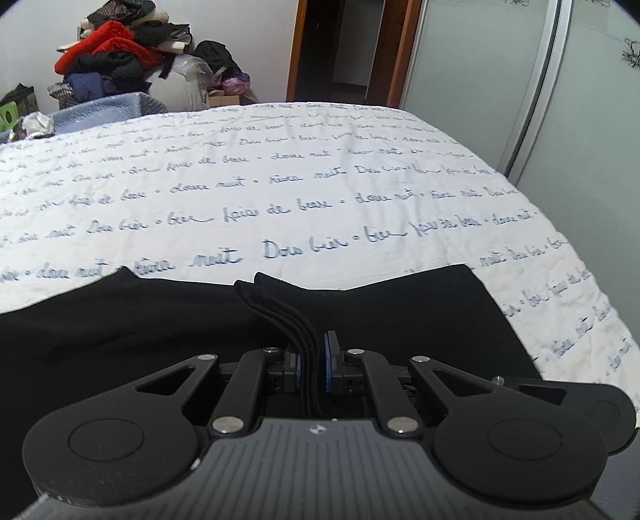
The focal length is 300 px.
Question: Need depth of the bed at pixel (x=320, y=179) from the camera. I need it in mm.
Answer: 378

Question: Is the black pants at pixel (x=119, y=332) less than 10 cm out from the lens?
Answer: No

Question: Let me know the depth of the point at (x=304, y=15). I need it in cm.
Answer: 166

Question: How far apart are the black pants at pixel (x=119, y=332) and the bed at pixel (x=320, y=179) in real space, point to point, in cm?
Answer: 30

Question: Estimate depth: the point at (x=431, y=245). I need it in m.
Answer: 0.31

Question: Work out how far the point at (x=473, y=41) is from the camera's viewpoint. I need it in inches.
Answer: 30

